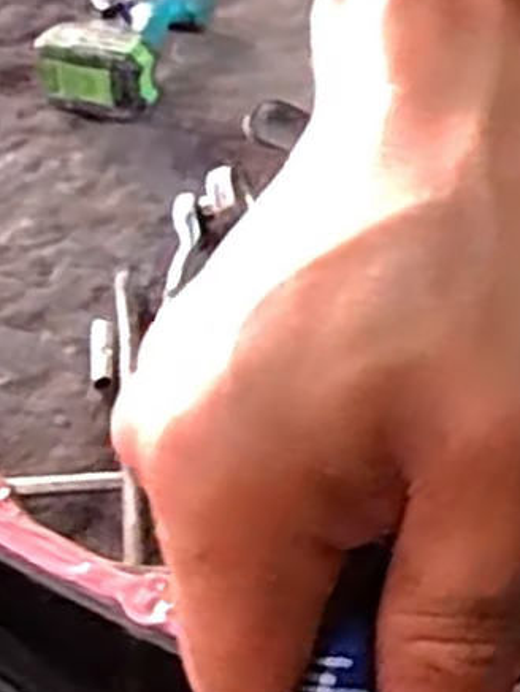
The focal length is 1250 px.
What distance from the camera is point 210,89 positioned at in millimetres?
1611

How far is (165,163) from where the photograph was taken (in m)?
1.474

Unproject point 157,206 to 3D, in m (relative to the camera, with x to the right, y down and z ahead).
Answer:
(-0.112, -0.153, 1.412)

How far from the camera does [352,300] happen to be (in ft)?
0.580

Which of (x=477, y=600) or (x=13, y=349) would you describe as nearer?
(x=477, y=600)

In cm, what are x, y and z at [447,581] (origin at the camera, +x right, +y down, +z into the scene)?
(2.8, 3.5, 18.0)

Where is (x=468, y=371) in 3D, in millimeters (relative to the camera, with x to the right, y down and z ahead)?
(29, 4, 171)

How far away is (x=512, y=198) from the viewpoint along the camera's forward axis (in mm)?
182

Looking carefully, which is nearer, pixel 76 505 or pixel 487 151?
pixel 487 151

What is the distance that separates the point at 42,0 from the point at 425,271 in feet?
5.590

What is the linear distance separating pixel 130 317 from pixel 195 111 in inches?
16.34

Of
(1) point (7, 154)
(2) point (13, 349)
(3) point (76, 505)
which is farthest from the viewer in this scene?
(1) point (7, 154)

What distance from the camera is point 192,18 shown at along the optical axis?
68.61 inches

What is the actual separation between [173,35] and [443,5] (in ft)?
5.104

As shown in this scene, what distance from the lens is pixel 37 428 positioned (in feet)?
3.841

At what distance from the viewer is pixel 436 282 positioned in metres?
0.175

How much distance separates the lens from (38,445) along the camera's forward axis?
3.773ft

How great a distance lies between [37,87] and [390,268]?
150.5cm

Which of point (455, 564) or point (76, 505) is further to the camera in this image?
point (76, 505)

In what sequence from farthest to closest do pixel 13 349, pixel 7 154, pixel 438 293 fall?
pixel 7 154, pixel 13 349, pixel 438 293

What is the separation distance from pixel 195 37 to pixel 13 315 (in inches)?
23.55

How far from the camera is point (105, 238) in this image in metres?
1.387

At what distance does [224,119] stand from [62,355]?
1.442ft
